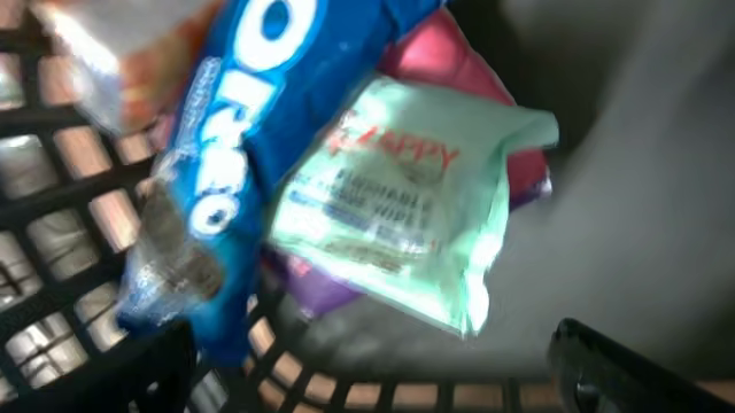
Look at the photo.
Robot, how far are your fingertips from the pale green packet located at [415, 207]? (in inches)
approximately 1.6 inches

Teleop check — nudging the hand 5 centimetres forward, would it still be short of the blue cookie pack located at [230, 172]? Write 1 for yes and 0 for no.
0

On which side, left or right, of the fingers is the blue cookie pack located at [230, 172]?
left

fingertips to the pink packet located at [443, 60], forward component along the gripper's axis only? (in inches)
approximately 2.0 inches

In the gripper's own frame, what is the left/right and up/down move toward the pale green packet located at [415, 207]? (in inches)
0.6 inches right, 0.9 inches up

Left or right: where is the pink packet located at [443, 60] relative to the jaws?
right

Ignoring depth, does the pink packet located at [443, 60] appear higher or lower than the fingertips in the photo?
higher

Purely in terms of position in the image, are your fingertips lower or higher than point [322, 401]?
higher

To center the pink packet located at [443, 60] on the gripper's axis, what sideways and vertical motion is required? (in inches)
0.9 inches right, 2.5 inches up

